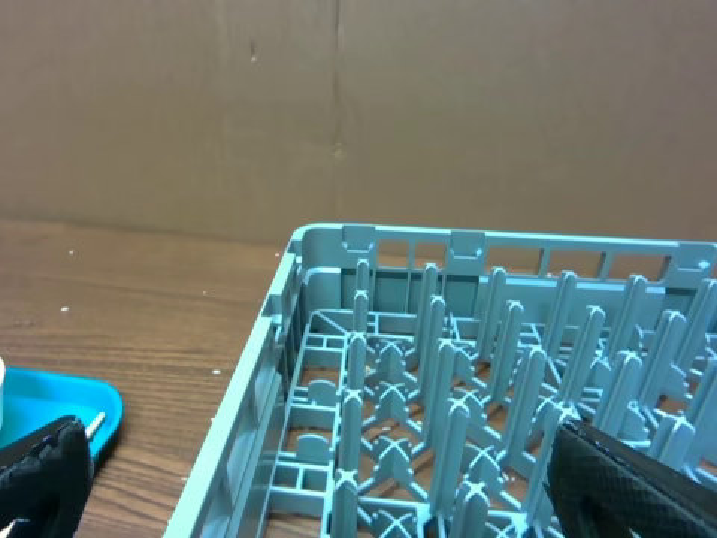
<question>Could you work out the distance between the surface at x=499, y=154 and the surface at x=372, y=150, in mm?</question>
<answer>About 144 mm.</answer>
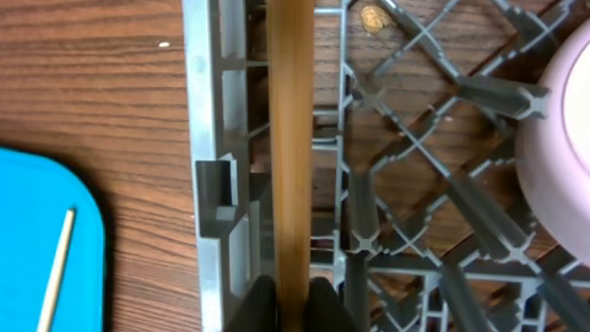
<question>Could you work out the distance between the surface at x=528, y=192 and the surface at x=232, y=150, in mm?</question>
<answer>About 124 mm.</answer>
